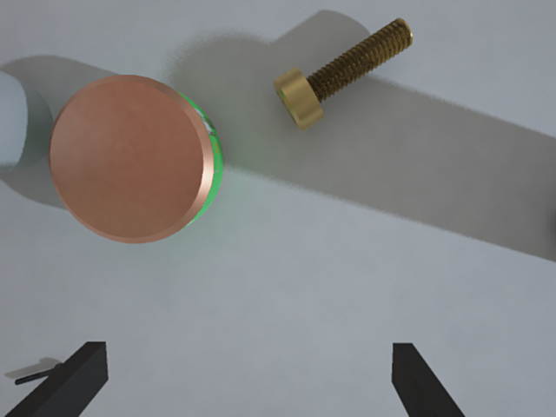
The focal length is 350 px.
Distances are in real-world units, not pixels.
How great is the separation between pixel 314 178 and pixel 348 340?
10.4 centimetres

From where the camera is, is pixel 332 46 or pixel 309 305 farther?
pixel 309 305

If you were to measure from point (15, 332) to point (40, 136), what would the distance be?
0.130 metres

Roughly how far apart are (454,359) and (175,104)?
0.222 meters

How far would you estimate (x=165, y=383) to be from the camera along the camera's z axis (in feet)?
0.743

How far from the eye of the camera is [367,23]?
0.626 feet

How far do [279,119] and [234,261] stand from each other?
90mm

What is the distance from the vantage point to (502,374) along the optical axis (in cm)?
21.8

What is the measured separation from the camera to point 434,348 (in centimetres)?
21.7

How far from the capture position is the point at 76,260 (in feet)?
0.710

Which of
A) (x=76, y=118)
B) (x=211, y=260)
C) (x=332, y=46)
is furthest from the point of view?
(x=211, y=260)

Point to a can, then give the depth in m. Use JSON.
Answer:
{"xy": [134, 159], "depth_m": 0.171}

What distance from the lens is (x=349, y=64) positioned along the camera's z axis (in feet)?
0.568

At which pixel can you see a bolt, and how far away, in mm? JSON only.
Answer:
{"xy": [339, 73], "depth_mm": 174}

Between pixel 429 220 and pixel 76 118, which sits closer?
pixel 76 118

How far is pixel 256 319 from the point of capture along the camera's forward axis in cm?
21.8

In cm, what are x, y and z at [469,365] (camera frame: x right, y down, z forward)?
(12.0, 9.9, 21.8)

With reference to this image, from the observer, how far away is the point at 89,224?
6.94 inches

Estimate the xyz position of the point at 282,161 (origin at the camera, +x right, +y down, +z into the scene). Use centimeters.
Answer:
(0.3, -2.8, 20.3)
